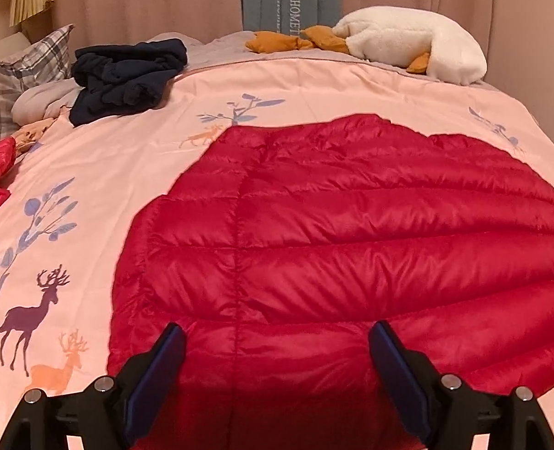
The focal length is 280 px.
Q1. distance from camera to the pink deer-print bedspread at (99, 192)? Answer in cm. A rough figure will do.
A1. Around 31 centimetres.

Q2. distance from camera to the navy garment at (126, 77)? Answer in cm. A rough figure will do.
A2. Around 50 centimetres.

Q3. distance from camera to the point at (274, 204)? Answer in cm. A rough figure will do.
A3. Around 15 centimetres.

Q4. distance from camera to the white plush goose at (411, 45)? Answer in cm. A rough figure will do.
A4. Around 62 centimetres.

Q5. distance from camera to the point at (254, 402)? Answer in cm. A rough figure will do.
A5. Around 9 centimetres.

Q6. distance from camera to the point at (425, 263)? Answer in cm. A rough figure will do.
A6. Around 11 centimetres.

